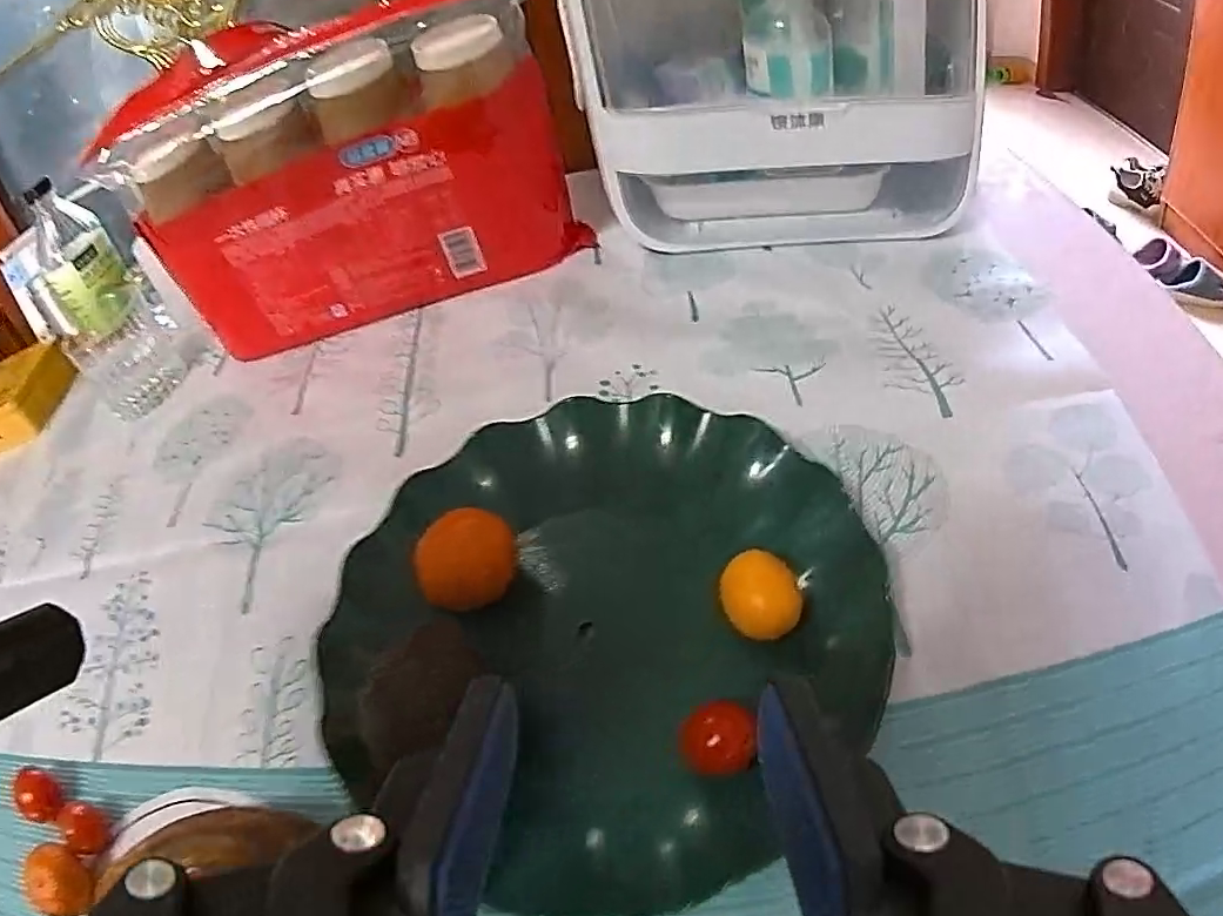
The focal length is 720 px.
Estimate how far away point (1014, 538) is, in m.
0.30
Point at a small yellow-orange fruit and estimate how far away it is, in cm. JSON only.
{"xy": [760, 591], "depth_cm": 27.1}
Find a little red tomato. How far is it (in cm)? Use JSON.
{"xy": [717, 738], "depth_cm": 24.3}
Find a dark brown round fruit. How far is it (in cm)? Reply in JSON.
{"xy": [412, 689], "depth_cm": 23.9}
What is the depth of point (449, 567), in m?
0.30
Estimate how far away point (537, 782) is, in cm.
26.1
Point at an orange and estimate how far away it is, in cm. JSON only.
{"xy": [461, 557], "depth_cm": 29.6}
